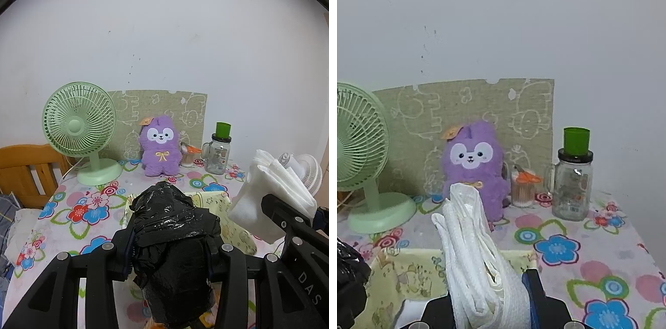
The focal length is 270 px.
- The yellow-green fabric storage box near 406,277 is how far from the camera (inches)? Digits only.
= 12.2
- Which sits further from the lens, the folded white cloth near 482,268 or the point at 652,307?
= point at 652,307
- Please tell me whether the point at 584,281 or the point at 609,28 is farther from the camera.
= point at 609,28
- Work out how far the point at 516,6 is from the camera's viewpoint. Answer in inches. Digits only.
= 20.9
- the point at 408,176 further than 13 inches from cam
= yes
